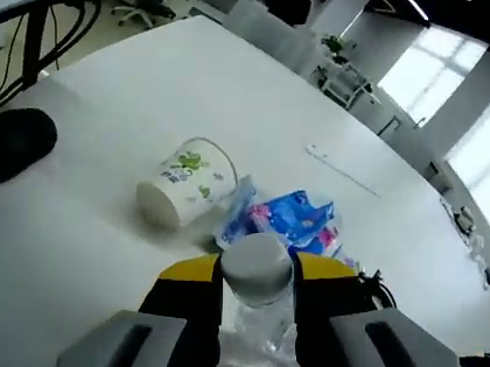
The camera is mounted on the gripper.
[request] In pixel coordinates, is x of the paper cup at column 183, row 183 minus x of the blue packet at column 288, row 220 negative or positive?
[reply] Negative.
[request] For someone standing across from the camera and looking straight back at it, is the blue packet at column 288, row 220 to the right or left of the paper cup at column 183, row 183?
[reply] Left.
